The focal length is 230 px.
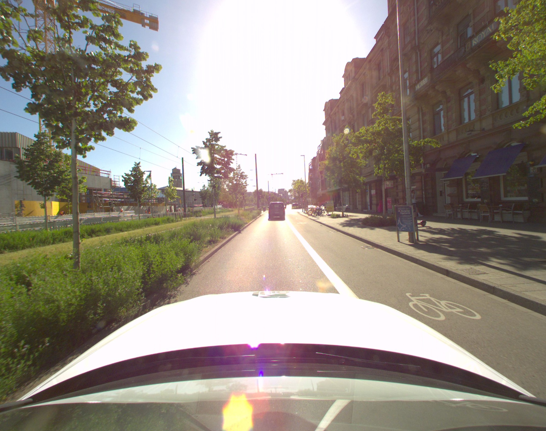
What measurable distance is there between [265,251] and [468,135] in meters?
13.9

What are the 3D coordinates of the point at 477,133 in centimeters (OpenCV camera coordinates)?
(1091, -434, 1236)

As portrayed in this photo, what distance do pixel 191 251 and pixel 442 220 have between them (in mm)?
13692

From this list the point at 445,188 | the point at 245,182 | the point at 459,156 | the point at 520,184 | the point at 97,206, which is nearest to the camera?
the point at 520,184

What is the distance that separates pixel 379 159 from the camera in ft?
41.6

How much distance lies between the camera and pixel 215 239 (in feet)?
31.4

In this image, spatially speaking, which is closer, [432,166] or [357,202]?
[432,166]

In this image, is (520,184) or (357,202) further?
(357,202)

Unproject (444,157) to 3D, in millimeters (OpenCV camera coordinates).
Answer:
(11144, -3769, 15062)

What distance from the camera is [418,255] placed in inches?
240

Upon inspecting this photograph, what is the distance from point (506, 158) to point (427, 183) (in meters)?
6.10

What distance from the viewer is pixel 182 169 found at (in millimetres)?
36938

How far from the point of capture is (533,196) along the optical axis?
1018cm

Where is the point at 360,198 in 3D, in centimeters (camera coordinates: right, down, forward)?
(1081, -213, 2881)

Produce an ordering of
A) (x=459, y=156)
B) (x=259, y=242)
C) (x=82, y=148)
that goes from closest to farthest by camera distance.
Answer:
1. (x=82, y=148)
2. (x=259, y=242)
3. (x=459, y=156)

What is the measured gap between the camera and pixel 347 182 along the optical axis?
20923 millimetres

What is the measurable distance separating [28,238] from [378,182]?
27.0 meters

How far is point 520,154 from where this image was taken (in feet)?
35.6

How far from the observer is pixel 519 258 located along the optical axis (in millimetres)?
5241

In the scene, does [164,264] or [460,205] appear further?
[460,205]

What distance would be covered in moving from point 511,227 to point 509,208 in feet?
9.38

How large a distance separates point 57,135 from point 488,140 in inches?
680

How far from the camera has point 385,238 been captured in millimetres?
8813
